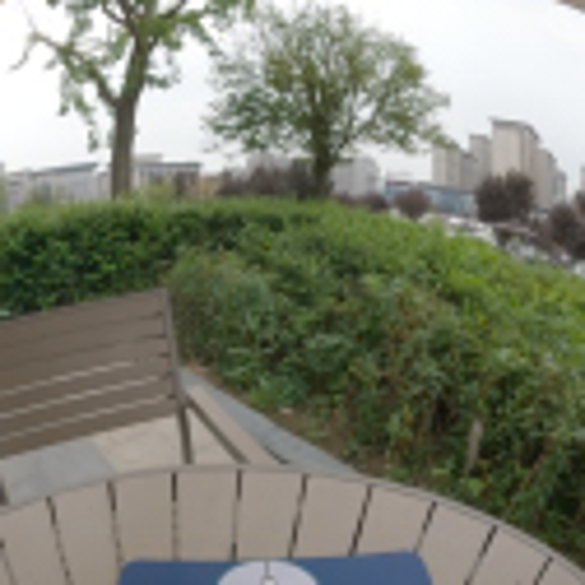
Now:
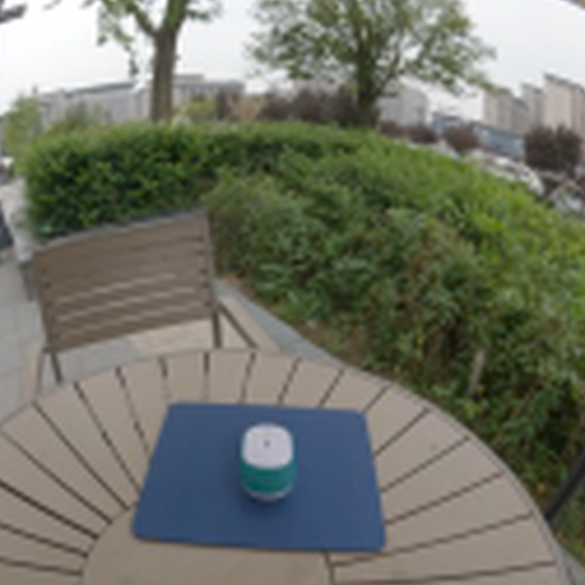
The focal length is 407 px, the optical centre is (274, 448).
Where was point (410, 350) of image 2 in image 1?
[399, 430]
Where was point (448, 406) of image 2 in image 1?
[448, 488]
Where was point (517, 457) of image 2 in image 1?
[529, 531]
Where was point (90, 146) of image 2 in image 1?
[48, 223]
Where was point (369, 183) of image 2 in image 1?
[335, 252]
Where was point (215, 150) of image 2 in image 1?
[174, 229]
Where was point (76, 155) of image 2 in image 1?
[34, 233]
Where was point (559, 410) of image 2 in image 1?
[568, 471]
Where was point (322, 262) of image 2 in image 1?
[293, 342]
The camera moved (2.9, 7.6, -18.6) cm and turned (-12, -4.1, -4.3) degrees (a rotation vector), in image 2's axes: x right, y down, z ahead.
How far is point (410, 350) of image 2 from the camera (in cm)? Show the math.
Same point in image 1: (399, 430)
Lens distortion: too large to triangulate
Estimated depth ≈ 166.8 cm
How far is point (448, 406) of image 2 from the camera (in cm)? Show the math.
Same point in image 1: (448, 488)
Lens distortion: too large to triangulate
Estimated depth ≈ 158.8 cm
